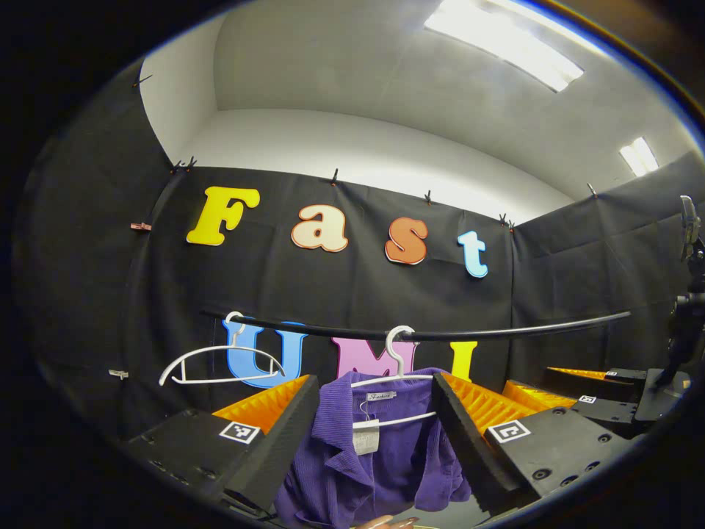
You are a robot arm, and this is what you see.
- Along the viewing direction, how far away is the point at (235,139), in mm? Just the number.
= 1663
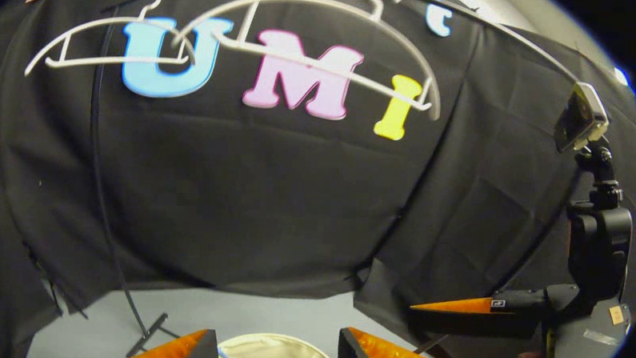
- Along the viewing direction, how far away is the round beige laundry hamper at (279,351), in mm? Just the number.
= 557
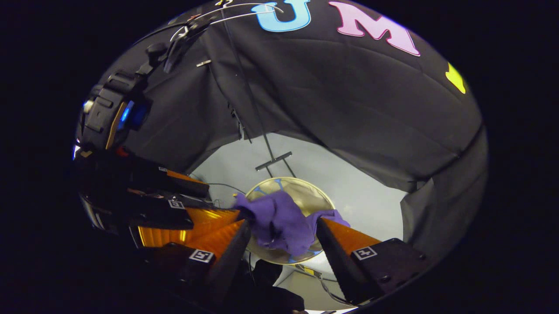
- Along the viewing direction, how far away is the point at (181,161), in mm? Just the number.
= 1033
